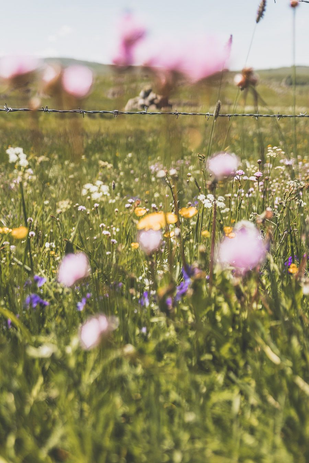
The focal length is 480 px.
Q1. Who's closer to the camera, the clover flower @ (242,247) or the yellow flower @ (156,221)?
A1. the clover flower

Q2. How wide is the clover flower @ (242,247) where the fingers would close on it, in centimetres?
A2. about 2.2 cm

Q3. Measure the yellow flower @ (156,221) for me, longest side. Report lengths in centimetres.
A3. about 2.4 cm

